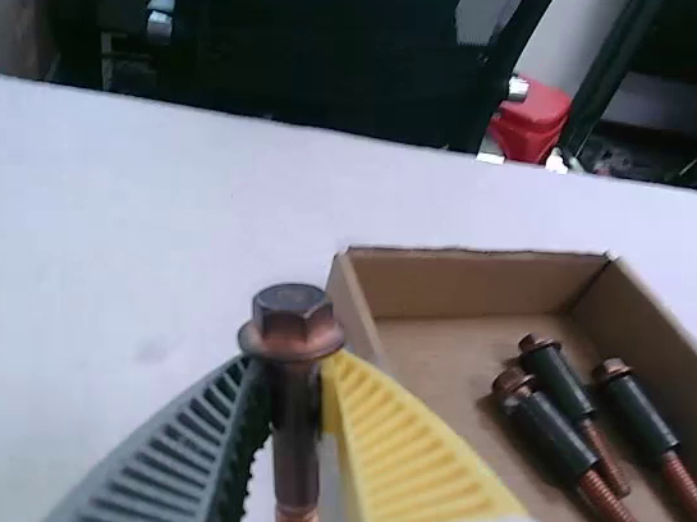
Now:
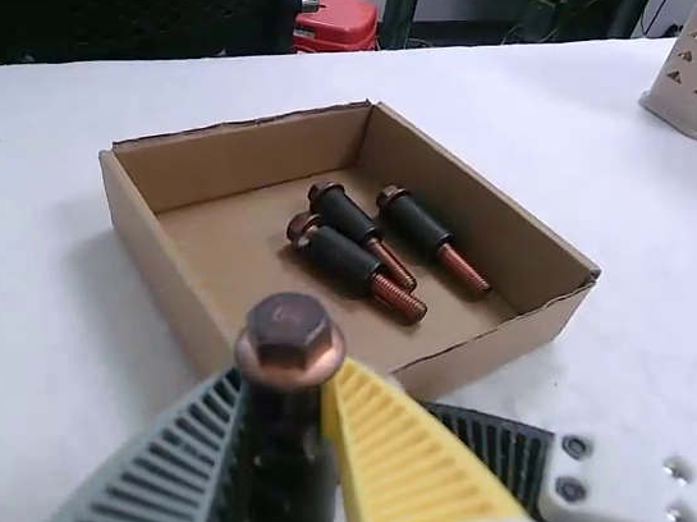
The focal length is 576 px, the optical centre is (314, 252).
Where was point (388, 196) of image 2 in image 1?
[609, 372]
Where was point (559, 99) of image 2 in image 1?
out of view
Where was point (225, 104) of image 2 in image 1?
[438, 206]
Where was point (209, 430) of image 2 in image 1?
on the gripper
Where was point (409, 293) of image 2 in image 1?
[622, 503]
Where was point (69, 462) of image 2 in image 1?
out of view
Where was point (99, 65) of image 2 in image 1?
[324, 137]
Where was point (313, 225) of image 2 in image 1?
[526, 387]
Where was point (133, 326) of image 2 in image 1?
hidden
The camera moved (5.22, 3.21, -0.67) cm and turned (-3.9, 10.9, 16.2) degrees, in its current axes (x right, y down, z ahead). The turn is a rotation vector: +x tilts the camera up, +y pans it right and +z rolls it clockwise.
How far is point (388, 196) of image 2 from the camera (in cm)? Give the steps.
Match in image 1: (609, 372)
Lens distortion: small
Without the rotation = (609, 372) rotated by (3.9, -10.9, -16.2) degrees = (495, 260)
Parallax in x = 495 - 388 = 107 px
Pixels from centre = 495 - 314 = 181 px
Depth = (focal length * move right - pixels from centre * move ahead) / parallax = (576 * 5.22 - 181 * (-0.67)) / 107 = (3006.72 - (-121.27)) / 107 = 3127.99 / 107 = 29.2 cm
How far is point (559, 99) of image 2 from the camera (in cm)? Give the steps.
Match in image 1: out of view, so can't triangulate
Estimated depth ≈ 45.4 cm
